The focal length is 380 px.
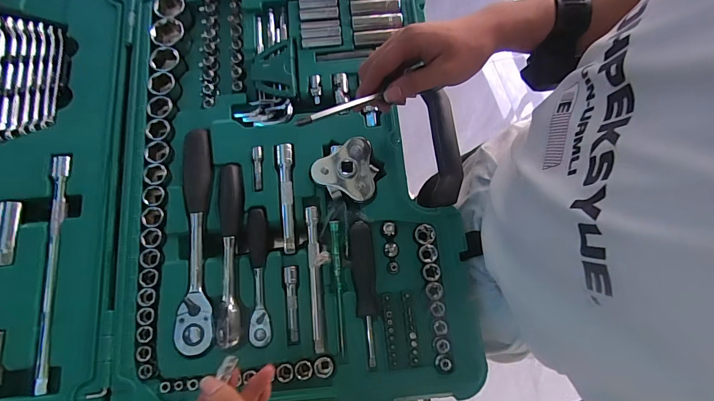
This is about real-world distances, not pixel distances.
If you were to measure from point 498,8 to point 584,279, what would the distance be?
267mm

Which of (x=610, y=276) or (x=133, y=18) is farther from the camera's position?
(x=133, y=18)

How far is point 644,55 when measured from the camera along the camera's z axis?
0.727 ft

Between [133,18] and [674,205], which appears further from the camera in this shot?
[133,18]

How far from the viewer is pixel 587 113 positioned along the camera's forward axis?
0.897ft

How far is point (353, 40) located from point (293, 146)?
0.157 meters

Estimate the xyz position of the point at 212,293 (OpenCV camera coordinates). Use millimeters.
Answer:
(-154, 100, 402)

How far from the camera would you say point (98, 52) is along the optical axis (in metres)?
0.467

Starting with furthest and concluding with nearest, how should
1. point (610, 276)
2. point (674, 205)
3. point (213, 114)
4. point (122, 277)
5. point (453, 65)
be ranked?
1. point (213, 114)
2. point (122, 277)
3. point (453, 65)
4. point (610, 276)
5. point (674, 205)

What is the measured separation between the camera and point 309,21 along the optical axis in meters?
0.483

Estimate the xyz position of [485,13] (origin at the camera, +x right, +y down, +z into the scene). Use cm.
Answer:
(12.3, -18.0, 36.3)

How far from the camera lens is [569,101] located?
300mm

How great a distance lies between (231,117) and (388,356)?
32.5 centimetres

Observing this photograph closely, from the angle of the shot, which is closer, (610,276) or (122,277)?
(610,276)

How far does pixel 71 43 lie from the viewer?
18.67 inches

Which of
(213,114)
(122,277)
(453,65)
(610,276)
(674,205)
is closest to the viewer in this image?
(674,205)

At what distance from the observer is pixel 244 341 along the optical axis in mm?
388

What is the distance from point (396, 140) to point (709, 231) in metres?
0.308

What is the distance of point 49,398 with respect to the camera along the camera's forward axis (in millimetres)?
373

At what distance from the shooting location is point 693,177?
175mm

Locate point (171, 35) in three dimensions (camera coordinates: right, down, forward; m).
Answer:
(-0.245, -0.218, 0.499)

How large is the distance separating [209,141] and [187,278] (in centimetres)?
16.0

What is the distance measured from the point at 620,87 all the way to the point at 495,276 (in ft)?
0.700
